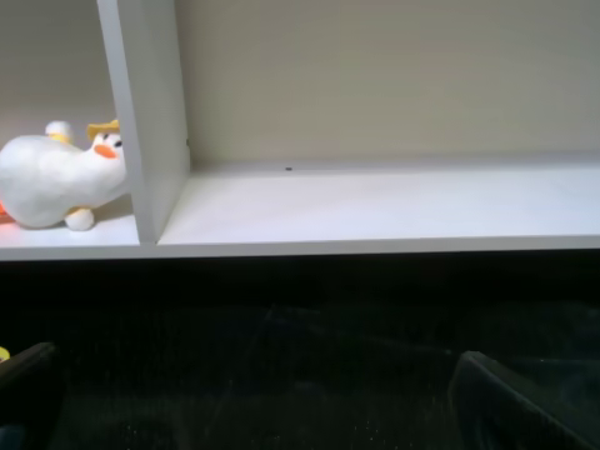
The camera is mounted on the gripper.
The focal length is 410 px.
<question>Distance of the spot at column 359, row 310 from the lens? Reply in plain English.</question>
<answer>The distance between the lens and the spot at column 359, row 310 is 0.389 m.</answer>
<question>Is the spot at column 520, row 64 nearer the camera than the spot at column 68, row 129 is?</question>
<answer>no</answer>
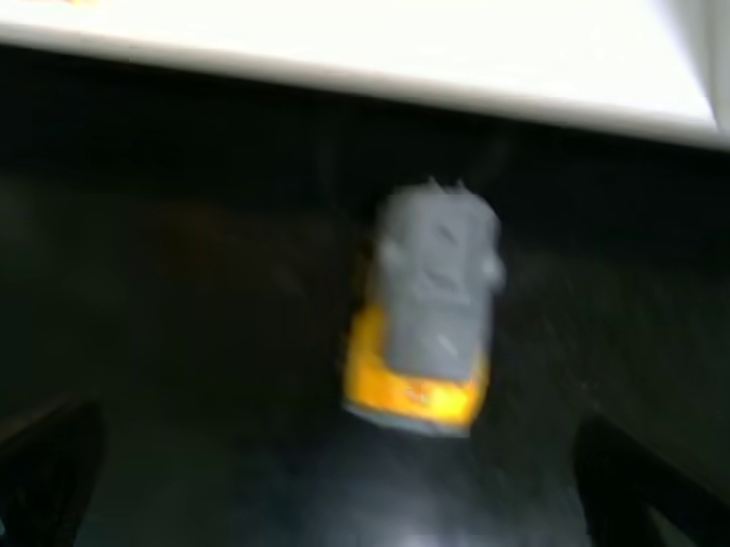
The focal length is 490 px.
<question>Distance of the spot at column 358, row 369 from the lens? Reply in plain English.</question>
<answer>The distance between the lens and the spot at column 358, row 369 is 0.214 m.</answer>
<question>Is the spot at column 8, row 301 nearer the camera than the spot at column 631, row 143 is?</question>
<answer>yes</answer>
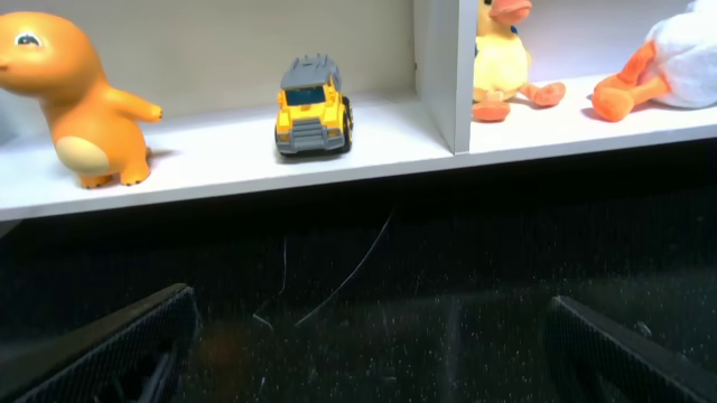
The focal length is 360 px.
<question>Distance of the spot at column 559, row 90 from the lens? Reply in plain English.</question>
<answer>The distance between the lens and the spot at column 559, row 90 is 0.324 m.</answer>
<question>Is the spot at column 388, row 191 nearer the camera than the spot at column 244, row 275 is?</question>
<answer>no</answer>
